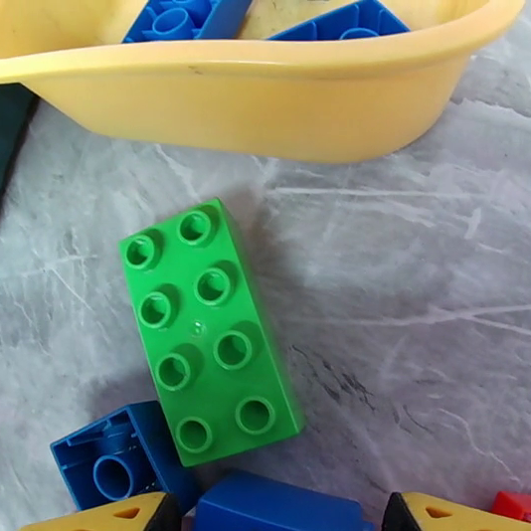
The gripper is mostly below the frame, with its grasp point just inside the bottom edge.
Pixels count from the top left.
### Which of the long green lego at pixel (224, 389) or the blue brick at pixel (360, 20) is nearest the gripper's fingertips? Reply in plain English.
The long green lego is the nearer one.

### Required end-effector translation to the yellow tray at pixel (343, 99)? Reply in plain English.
Shift 0.011 metres right, 0.086 metres up and 0.030 metres forward.

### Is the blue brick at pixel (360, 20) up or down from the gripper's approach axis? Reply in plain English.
In the gripper's own frame, the vertical direction toward the blue brick at pixel (360, 20) is up.

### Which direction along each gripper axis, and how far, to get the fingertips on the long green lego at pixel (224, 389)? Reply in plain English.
In the end effector's own frame, reaching the long green lego at pixel (224, 389) takes a move of 0.015 metres left, 0.021 metres up and 0.021 metres forward.

